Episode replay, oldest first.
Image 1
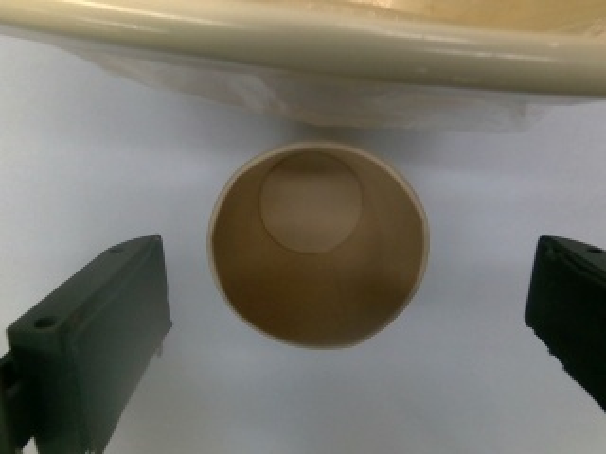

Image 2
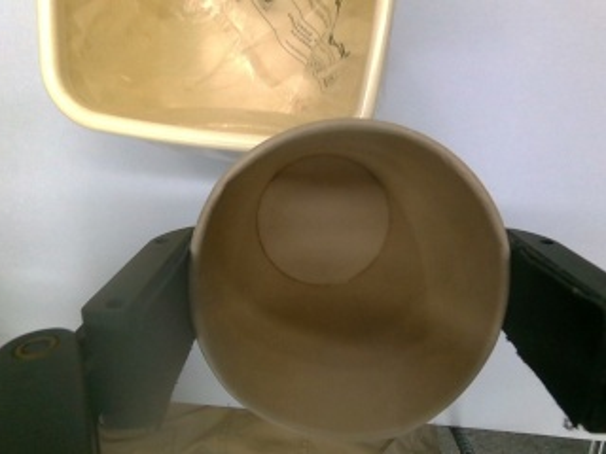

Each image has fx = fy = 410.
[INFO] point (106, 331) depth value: 2.5 inches
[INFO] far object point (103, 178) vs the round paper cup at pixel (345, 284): point (103, 178)
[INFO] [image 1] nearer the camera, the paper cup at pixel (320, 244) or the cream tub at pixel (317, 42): the cream tub
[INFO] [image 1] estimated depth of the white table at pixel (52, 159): 8.2 inches
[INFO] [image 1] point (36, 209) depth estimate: 8.4 inches
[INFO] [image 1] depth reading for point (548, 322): 3.5 inches
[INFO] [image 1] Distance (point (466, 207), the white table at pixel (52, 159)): 8.4 inches
